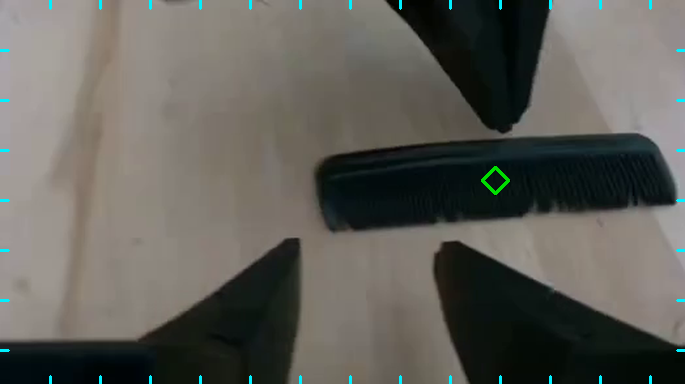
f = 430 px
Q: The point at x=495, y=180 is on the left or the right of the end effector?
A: That's right.
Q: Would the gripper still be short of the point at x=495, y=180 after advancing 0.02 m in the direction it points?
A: yes
